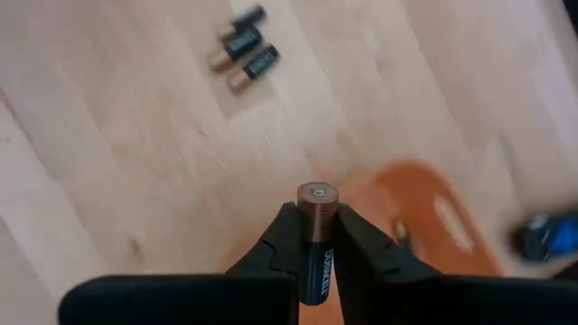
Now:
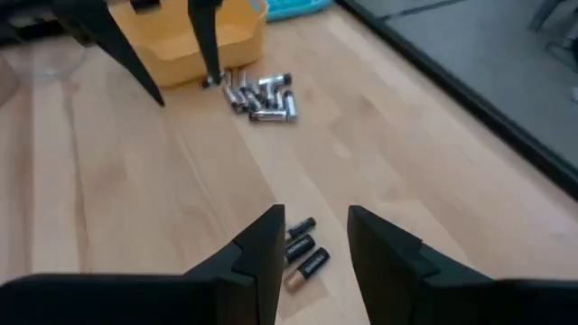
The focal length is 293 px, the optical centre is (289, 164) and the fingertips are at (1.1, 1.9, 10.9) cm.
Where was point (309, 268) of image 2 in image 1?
[255, 68]
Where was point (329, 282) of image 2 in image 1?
[277, 83]
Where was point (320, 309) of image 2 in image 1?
[265, 110]
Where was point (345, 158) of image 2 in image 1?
out of view
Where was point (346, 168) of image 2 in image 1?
out of view
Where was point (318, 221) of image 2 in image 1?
[270, 15]
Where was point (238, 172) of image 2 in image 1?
out of view
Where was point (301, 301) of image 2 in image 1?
[246, 102]
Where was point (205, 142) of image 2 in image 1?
out of view
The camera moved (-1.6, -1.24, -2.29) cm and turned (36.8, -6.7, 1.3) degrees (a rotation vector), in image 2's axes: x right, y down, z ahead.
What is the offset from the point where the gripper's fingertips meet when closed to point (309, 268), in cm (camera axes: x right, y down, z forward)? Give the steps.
In image 1: (255, 68)
Lens distortion: small
Corrected for the turn = (255, 68) rotated by (-36.8, 6.7, -1.3) degrees = (291, 264)
Disparity in x = 291 − 309 = -18 px
Pixels from centre = 291 − 289 = 2 px
Depth = (focal length × move right − pixels from centre × move ahead) / disparity = (293 × (-1.6) − 2 × (-2.29)) / (-18) = (-468.8 − (-4.58)) / (-18) = -464.22 / (-18) = 25.8 cm
Right of the camera = (x − centre x) × depth / focal length = (309 − 289) × 25.8 / 293 = 1.8 cm
Down from the camera = (y − centre y) × depth / focal length = (268 − 164) × 25.8 / 293 = 9.2 cm
From the fingertips = (right, down, depth) − fingertips = (1.8, 9.2, 25.8) − (1.1, 1.9, 10.9) = (0.7, 7.3, 14.9) cm
Between the fingers? no
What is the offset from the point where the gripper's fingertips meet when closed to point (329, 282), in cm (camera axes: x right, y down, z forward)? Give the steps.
In image 1: (277, 83)
Lens distortion: small
Corrected for the turn = (277, 83) rotated by (-36.8, 6.7, -1.3) degrees = (313, 279)
Disparity in x = 313 − 329 = -16 px
Pixels from centre = 313 − 289 = 24 px
Depth = (focal length × move right − pixels from centre × move ahead) / disparity = (293 × (-1.6) − 24 × (-2.29)) / (-16) = (-468.8 − (-54.96)) / (-16) = -413.84 / (-16) = 25.9 cm
Right of the camera = (x − centre x) × depth / focal length = (329 − 289) × 25.9 / 293 = 3.5 cm
Down from the camera = (y − centre y) × depth / focal length = (282 − 164) × 25.9 / 293 = 10.4 cm
From the fingertips = (right, down, depth) − fingertips = (3.5, 10.4, 25.9) − (1.1, 1.9, 10.9) = (2.4, 8.5, 15.0) cm
Between the fingers? no
